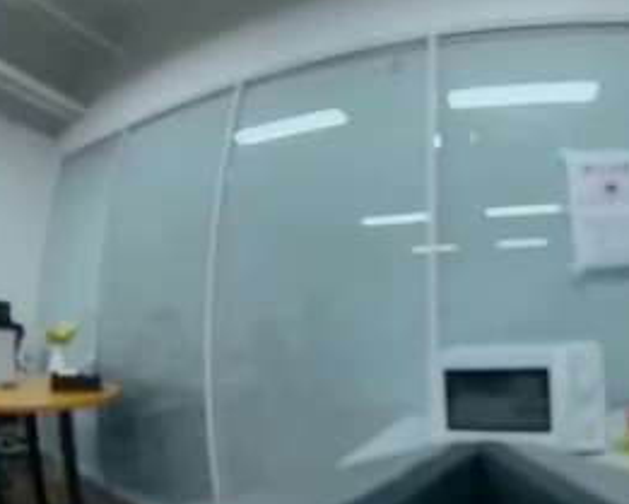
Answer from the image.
Point [514, 119] lies at roughly 1.19 m from the camera.
The distance of point [136, 276] from point [406, 268] is about 1.55 m.
Between point [439, 365] and point [136, 276], the nearer to the camera turns out to be point [439, 365].
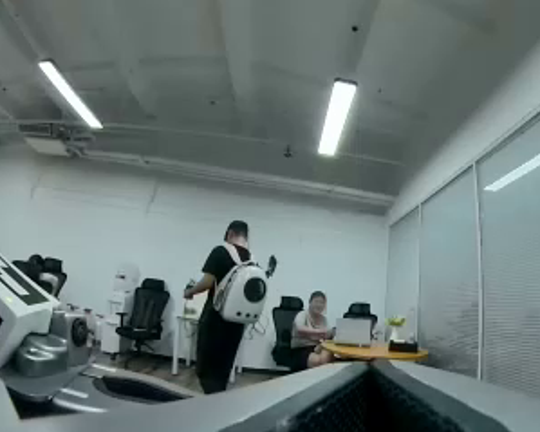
Point [488, 67] lies at roughly 1.64 m from the camera.
The distance of point [250, 120] from point [188, 56] is about 1.19 m.
Between point [483, 355] and point [477, 208], the nearer to the camera turns out to be point [483, 355].
